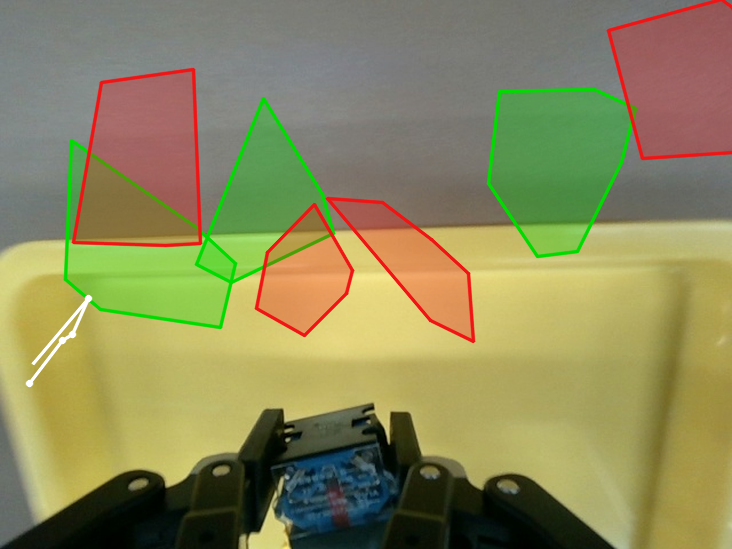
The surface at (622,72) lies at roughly 18 centimetres from the camera.
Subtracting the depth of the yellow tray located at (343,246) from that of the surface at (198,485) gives -6 centimetres.
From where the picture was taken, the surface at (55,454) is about 21 centimetres away.
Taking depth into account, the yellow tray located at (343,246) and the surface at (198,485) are 10 centimetres apart.
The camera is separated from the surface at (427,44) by 18 centimetres.
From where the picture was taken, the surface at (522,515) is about 10 centimetres away.
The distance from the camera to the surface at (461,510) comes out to 11 centimetres.
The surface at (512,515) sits 10 centimetres from the camera.
